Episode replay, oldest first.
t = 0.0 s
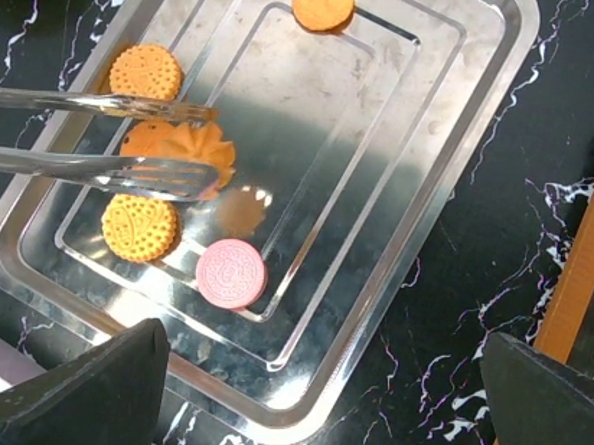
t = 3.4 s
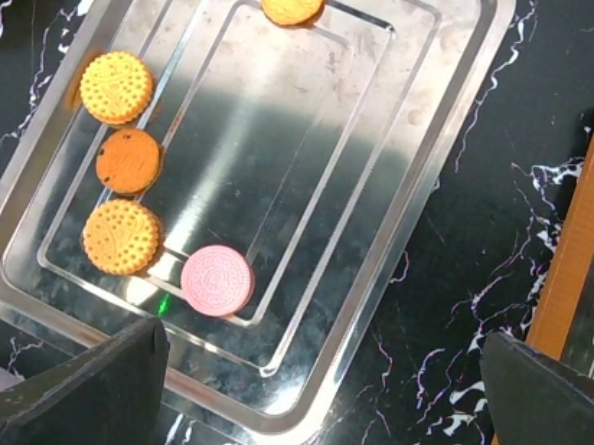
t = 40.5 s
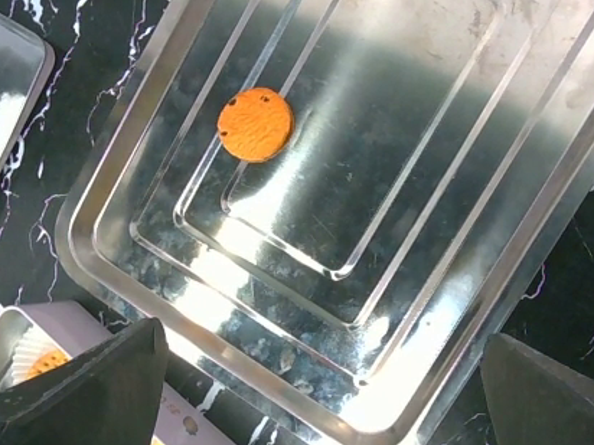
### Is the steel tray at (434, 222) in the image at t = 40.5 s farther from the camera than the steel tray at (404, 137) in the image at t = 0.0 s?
No.

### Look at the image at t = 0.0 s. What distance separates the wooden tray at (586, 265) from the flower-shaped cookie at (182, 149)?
About 0.267 meters.

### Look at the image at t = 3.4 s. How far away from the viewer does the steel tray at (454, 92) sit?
About 0.365 meters.

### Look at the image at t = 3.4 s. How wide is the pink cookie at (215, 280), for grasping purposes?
About 0.047 meters.

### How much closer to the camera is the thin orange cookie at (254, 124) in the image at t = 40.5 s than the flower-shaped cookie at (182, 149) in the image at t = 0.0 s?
0.052 meters.

